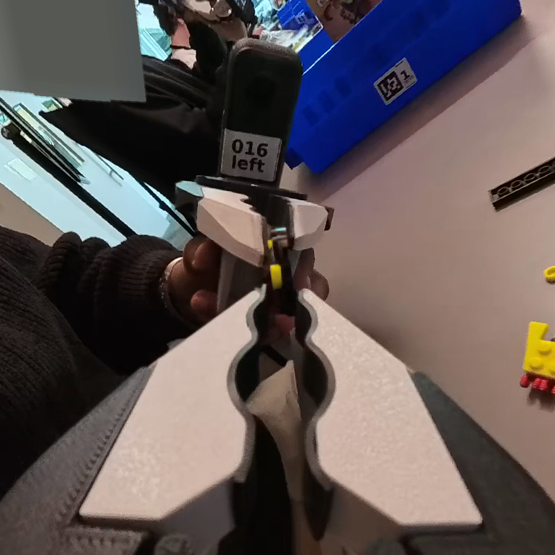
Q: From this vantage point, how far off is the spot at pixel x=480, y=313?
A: 8.7 in
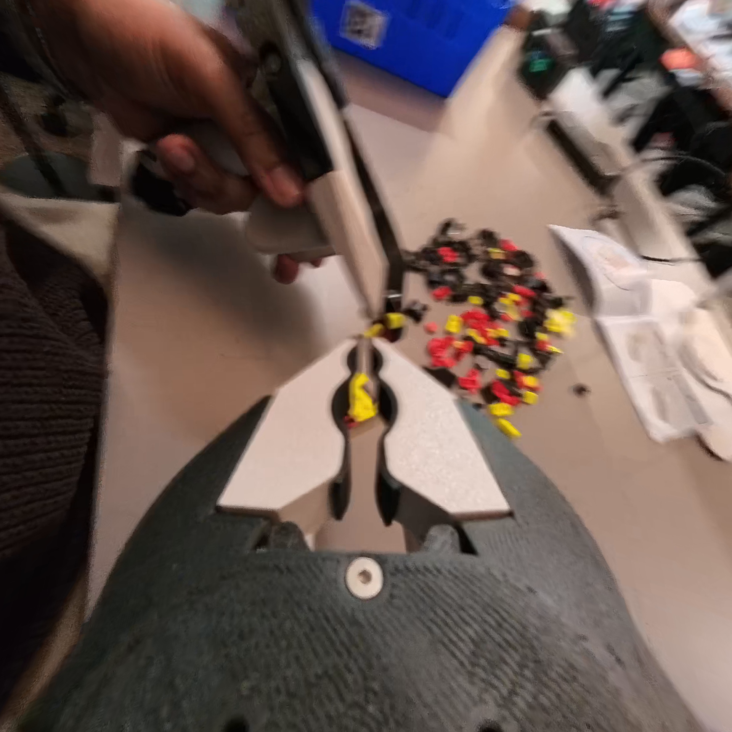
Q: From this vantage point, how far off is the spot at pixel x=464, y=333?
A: 10.2 in
